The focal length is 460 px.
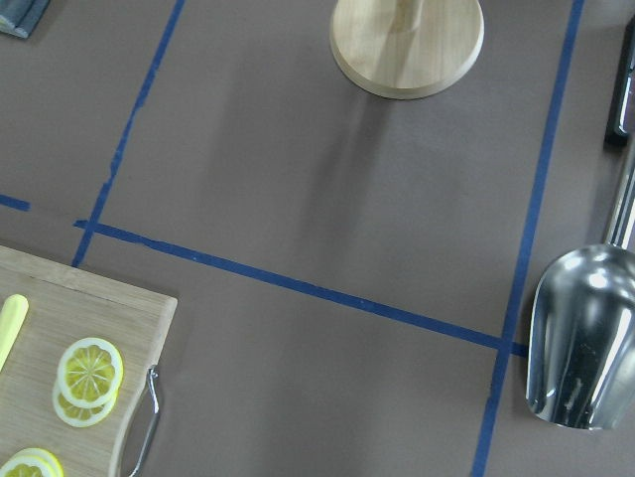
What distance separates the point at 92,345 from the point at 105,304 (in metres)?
0.037

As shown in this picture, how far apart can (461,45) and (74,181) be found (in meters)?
0.406

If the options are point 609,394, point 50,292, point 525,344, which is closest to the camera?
point 609,394

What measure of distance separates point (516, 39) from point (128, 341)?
0.463 meters

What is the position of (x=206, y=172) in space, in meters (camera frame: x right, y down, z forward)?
(-0.110, -0.063, 0.451)

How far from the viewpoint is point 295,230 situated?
429mm

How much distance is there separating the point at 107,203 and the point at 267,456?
0.283m

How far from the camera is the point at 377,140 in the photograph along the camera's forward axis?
440 mm

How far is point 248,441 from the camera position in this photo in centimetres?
39.3

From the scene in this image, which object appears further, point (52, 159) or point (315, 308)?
point (52, 159)

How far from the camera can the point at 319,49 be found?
468 millimetres

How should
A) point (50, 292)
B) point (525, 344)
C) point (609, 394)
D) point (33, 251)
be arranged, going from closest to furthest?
point (609, 394), point (525, 344), point (50, 292), point (33, 251)

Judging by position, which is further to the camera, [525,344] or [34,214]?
[34,214]

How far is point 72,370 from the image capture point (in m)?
0.399

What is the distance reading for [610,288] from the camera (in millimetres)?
354

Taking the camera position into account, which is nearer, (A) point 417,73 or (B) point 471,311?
(B) point 471,311

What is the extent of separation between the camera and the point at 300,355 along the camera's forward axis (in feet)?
1.327

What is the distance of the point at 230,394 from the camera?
40.3cm

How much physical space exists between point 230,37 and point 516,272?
367 mm

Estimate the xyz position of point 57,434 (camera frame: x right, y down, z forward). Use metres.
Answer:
(-0.226, 0.170, 0.394)

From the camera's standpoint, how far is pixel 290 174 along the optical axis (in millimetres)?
442

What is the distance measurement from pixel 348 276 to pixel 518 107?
22.6 centimetres

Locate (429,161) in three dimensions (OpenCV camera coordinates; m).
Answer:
(0.104, -0.071, 0.430)
